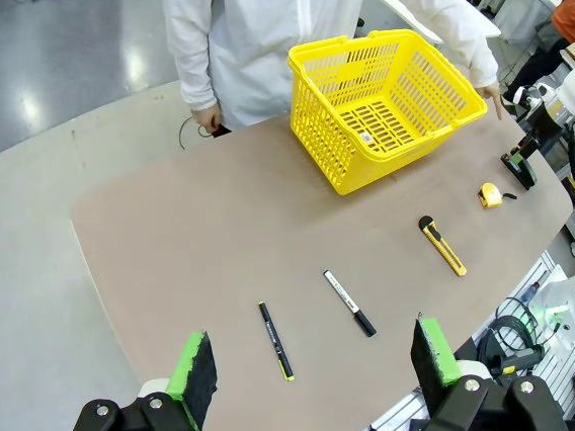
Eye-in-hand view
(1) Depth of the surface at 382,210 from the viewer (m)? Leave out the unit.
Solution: 0.71
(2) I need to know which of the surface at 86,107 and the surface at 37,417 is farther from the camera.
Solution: surface at 86,107
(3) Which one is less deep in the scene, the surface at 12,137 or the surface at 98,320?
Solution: surface at 98,320
